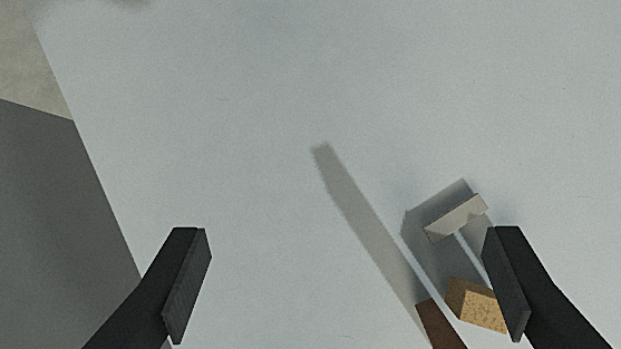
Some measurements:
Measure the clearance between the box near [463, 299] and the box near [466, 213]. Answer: 3.2 cm.
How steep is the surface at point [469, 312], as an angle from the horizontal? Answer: 0 degrees.
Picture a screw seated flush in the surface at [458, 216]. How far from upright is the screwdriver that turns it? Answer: 0 degrees.
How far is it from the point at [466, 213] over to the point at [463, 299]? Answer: 7.8 cm.
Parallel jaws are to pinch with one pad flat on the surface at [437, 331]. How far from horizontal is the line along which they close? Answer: 0 degrees.
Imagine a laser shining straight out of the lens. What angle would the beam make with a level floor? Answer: 80 degrees.
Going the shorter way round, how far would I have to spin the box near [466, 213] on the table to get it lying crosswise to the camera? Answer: 31 degrees.
